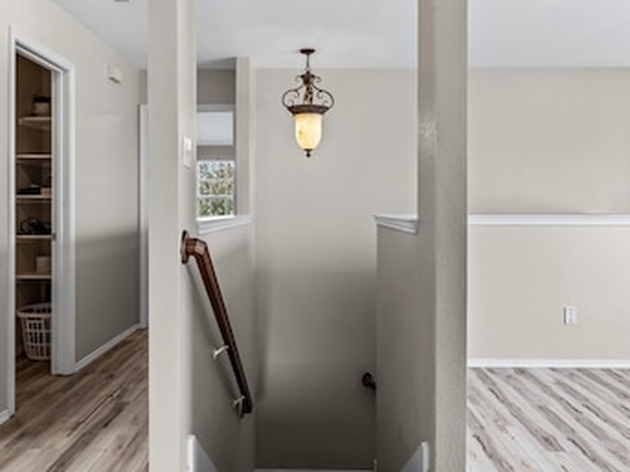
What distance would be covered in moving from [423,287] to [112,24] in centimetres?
289

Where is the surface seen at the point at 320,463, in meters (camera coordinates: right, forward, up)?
(0.05, 5.18, -2.00)

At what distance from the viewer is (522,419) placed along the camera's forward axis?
3.16 metres

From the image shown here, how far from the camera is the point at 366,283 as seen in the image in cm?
538

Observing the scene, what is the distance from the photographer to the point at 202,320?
2756 millimetres

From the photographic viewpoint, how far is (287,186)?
538 cm

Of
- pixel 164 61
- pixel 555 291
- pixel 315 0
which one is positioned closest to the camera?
pixel 164 61

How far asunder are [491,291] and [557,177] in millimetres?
1636

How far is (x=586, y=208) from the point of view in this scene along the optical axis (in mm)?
5257

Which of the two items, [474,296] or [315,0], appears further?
[474,296]

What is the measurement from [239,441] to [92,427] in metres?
1.21

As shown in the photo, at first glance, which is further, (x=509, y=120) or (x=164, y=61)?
(x=509, y=120)

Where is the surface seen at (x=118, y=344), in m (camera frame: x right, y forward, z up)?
(-1.57, 4.65, -0.86)

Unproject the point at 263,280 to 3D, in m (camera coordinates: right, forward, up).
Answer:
(-0.48, 5.39, -0.40)

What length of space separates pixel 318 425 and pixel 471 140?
9.48ft

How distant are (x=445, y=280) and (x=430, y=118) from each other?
2.06 feet

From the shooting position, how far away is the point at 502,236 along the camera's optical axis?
428 centimetres

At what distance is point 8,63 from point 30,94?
1.87m

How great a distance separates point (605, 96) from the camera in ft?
17.1

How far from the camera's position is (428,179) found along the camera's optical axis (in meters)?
2.30

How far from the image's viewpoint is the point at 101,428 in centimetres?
292

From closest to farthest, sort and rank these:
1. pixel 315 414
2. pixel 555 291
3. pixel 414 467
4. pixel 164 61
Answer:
pixel 164 61
pixel 414 467
pixel 555 291
pixel 315 414

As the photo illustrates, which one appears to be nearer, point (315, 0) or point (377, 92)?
point (315, 0)
